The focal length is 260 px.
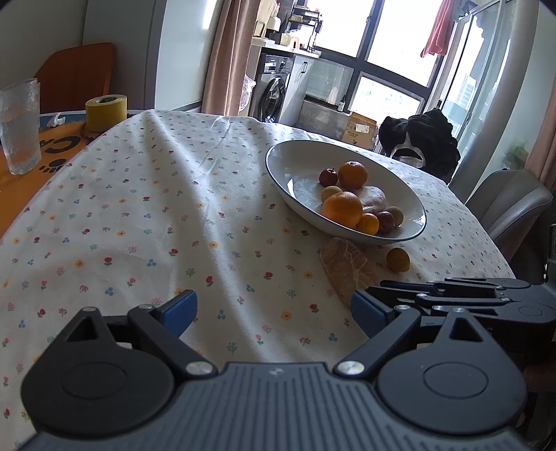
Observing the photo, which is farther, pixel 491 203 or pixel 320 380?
pixel 491 203

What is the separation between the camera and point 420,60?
189.4 cm

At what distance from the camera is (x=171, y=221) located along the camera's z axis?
0.739 feet

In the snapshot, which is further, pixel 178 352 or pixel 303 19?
pixel 303 19

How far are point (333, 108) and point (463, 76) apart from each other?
1478 mm

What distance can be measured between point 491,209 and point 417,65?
1.958 meters

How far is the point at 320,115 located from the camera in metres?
2.623

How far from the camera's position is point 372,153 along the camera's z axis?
517mm

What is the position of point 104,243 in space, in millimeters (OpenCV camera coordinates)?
(-145, 10, 185)

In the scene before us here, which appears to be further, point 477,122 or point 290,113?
point 290,113

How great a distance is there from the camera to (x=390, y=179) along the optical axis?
0.343 metres

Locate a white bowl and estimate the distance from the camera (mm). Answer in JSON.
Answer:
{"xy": [295, 163], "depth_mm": 331}

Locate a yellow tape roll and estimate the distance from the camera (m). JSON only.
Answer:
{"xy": [106, 111], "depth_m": 0.332}

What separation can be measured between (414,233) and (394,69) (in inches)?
107.45

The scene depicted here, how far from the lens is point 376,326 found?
0.341ft

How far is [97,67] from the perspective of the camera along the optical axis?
64.3 centimetres

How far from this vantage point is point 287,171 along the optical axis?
0.314 m

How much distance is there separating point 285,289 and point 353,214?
0.104m

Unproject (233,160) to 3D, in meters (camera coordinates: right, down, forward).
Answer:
(-0.057, -0.098, 0.343)

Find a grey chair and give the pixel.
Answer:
(511, 204)

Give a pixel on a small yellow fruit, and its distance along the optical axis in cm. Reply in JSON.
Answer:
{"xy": [398, 259], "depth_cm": 24.0}
